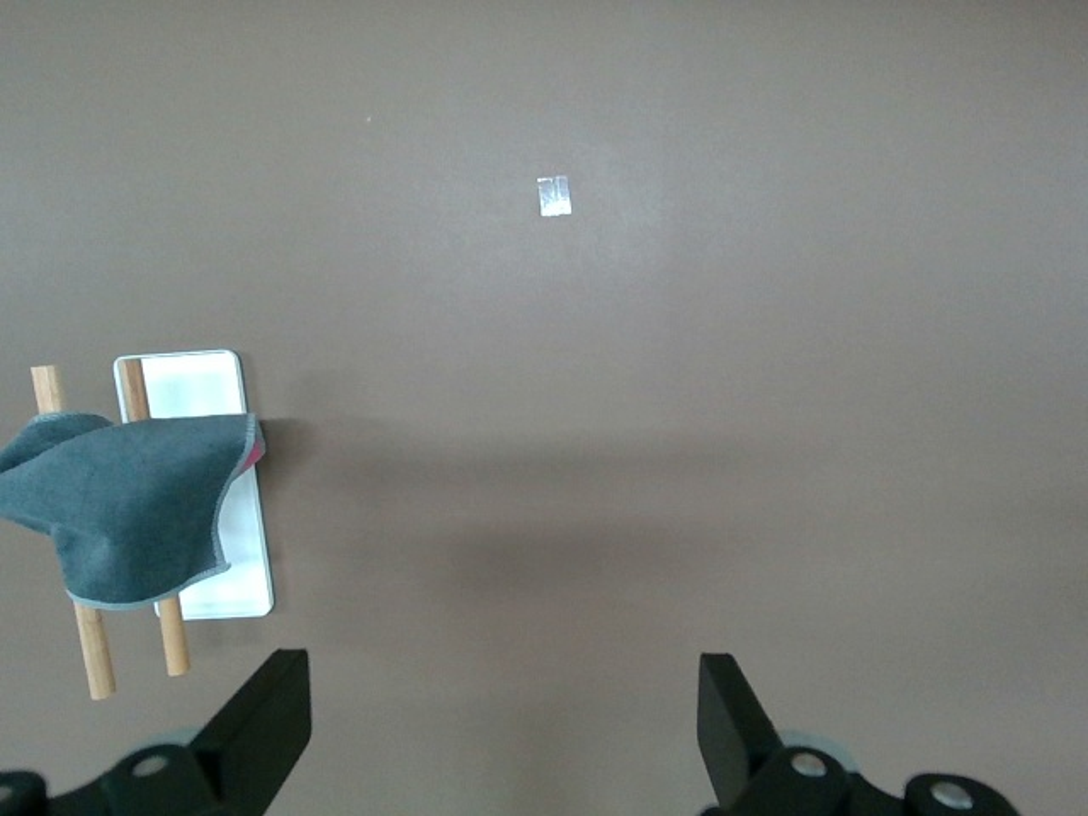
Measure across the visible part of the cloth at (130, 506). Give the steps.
True size: about 12.9 cm
Edge pixels: (128, 608), (132, 424)
Apparent size = sqrt((132 - 128)^2 + (608 - 424)^2) = 184 px
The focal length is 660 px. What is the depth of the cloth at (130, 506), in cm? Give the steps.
Distance from the camera = focal length * true size / apparent size = 660 * 12.9 / 184 = 46.3 cm
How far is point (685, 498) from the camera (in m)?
0.575
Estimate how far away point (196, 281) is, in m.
0.553
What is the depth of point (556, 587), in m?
0.592
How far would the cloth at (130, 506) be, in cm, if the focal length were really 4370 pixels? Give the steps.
Distance from the camera = focal length * true size / apparent size = 4370 * 12.9 / 184 = 306.4 cm
